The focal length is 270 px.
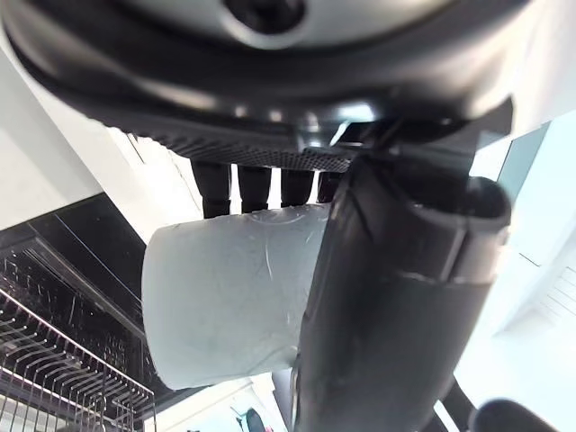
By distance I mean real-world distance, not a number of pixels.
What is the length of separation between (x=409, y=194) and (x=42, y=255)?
1.561 feet

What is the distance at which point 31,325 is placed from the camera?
41.4 centimetres

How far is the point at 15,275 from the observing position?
1.197ft

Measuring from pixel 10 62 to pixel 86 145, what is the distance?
0.084m

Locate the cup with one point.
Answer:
(229, 296)

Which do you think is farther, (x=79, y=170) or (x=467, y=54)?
(x=79, y=170)

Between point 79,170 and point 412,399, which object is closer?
point 412,399

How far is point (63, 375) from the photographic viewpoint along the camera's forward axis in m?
0.474

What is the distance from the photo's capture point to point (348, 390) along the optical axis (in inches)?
2.54

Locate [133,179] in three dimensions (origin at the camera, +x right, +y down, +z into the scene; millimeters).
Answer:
(-186, -52, 306)

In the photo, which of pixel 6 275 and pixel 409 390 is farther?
pixel 6 275

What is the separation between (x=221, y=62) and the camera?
46mm

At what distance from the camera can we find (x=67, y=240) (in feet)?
1.171

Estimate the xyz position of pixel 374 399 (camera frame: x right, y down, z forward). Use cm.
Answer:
(1.7, 4.0, 6.3)

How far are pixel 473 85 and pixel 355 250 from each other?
37 millimetres

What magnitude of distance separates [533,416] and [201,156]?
4.82 inches

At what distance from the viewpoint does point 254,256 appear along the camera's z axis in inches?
3.93

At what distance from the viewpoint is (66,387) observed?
0.485 m
